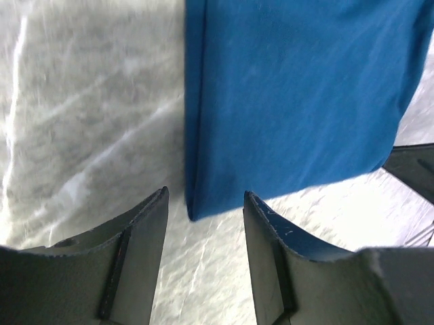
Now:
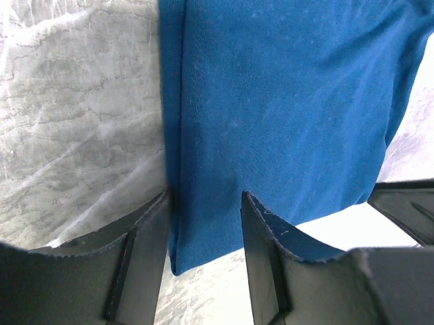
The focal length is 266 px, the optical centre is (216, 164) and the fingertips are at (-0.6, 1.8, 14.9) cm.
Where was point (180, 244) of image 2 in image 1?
[196, 190]
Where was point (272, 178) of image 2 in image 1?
[287, 133]
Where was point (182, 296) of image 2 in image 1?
[196, 250]
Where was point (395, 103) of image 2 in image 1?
[409, 71]
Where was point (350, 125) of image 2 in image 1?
[365, 87]
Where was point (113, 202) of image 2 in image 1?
[135, 142]
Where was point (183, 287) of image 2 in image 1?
[197, 240]
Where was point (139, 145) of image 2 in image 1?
[161, 86]
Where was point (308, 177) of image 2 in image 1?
[322, 138]
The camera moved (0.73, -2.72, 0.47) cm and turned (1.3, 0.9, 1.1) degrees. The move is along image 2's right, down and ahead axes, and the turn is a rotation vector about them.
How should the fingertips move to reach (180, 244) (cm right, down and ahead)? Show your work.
Same point in image 1: (196, 190)
Lens distortion: small
With the camera's turn undone = (196, 190) rotated by (-1.3, -0.9, -1.1) degrees = (192, 197)
Shift in y = 197 - 244 = -47 px
Pixels from centre = 197 - 164 = 33 px
Depth = (focal length * move down - pixels from centre * move ahead) / shift = (266 * (-2.72) - 33 * 0.47) / (-47) = (-723.52 - 15.51) / (-47) = -739.03 / (-47) = 15.7 cm
Right of the camera = (x - centre x) * depth / focal length = (180 - 216) * 15.7 / 266 = -2.1 cm
Down from the camera = (y - centre y) * depth / focal length = (244 - 164) * 15.7 / 266 = 4.7 cm
From the fingertips = (right, down, depth) - fingertips = (-2.1, 4.7, 15.7) - (-0.6, 1.8, 14.9) = (-1.5, 2.9, 0.8) cm
Between the fingers? no
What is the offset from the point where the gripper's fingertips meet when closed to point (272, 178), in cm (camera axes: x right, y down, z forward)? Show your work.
Same point in image 1: (287, 133)
Lens distortion: small
With the camera's turn undone = (287, 133) rotated by (-1.3, -0.9, -1.1) degrees = (282, 138)
Shift in y = 138 - 178 = -40 px
Pixels from centre = 138 - 164 = -26 px
Depth = (focal length * move down - pixels from centre * move ahead) / shift = (266 * (-2.72) - (-26) * 0.47) / (-40) = (-723.52 - (-12.22)) / (-40) = -711.3 / (-40) = 17.8 cm
Right of the camera = (x - centre x) * depth / focal length = (272 - 216) * 17.8 / 266 = 3.7 cm
Down from the camera = (y - centre y) * depth / focal length = (178 - 164) * 17.8 / 266 = 0.9 cm
From the fingertips = (right, down, depth) - fingertips = (3.7, 0.9, 17.8) - (-0.6, 1.8, 14.9) = (4.3, -0.9, 2.9) cm
Between the fingers? no
